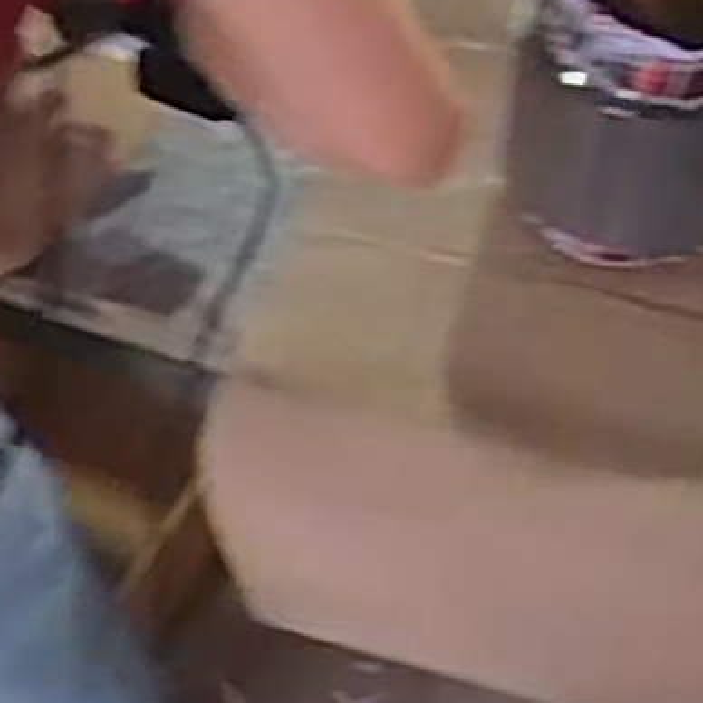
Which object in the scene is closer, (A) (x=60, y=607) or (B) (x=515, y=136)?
(A) (x=60, y=607)

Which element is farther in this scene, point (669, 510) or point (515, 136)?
point (515, 136)

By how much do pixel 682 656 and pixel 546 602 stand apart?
0.082m

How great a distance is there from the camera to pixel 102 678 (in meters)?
0.780

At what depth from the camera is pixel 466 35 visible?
1025mm

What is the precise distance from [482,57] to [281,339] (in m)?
0.300

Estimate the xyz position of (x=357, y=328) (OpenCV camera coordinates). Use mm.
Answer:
(4, -13, 838)

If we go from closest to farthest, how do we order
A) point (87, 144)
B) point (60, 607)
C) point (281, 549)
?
point (60, 607)
point (281, 549)
point (87, 144)

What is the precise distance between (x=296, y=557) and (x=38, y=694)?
16.3 centimetres

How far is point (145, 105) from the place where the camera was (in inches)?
37.21

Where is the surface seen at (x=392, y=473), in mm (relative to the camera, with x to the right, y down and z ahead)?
(23, 68, 774)

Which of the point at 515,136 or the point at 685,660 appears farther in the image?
the point at 515,136

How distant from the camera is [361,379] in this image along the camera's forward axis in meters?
0.810

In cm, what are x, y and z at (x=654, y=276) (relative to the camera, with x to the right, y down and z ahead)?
(18.7, -4.6, 87.2)

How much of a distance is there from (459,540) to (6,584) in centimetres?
24.1

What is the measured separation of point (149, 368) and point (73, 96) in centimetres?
24.1

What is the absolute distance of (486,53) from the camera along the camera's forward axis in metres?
1.016

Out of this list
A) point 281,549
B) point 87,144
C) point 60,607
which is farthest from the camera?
point 87,144

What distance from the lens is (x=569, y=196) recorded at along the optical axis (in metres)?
0.828

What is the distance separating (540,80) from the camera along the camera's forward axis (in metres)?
0.805

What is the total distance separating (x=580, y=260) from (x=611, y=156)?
96 millimetres

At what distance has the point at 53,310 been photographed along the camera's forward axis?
32.85 inches

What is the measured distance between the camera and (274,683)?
4.608 ft
